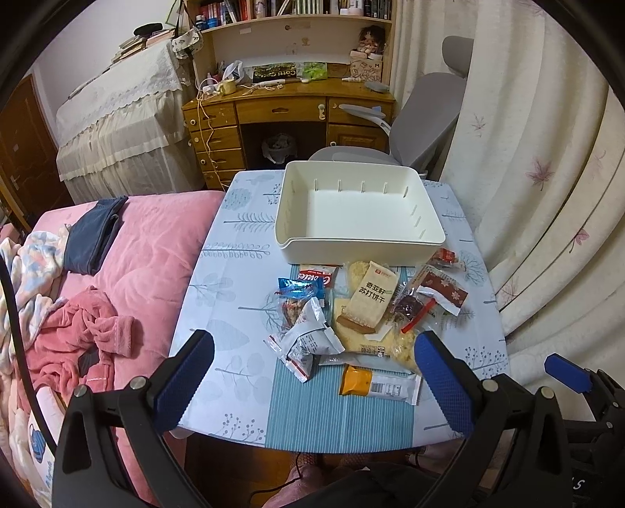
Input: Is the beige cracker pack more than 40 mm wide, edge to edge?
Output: Yep.
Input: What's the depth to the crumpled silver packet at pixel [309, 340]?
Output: 323 mm.
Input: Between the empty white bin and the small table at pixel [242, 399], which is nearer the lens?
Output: The small table.
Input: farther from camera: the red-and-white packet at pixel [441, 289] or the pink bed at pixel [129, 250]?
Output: The pink bed.
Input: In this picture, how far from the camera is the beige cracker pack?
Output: 383 mm.
